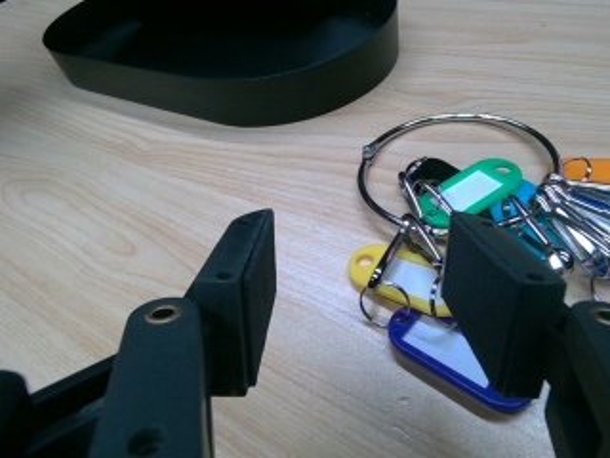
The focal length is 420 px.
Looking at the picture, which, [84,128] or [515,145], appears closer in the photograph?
[515,145]

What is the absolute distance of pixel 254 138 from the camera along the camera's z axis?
235 mm

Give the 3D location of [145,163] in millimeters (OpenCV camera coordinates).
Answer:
(-90, -37, 240)

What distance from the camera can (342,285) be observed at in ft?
0.519

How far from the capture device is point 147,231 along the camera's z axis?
0.200 meters

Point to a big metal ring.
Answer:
(458, 128)

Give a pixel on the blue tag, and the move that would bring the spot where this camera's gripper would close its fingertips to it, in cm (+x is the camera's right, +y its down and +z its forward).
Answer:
(443, 355), offset (2.9, 3.3, 1.6)

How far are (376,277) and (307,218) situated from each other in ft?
0.189

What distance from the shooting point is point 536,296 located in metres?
0.068

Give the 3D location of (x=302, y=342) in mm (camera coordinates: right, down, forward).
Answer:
(-1, 40, 146)

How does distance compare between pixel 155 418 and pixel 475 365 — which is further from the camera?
pixel 475 365

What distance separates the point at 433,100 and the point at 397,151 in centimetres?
4.7

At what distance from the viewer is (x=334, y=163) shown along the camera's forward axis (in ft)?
0.679

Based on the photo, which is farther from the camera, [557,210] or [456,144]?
[456,144]

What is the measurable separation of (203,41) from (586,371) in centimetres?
35.4

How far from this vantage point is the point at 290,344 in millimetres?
146

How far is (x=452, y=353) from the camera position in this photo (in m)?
0.128

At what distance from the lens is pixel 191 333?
2.55 inches

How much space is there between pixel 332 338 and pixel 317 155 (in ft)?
0.337
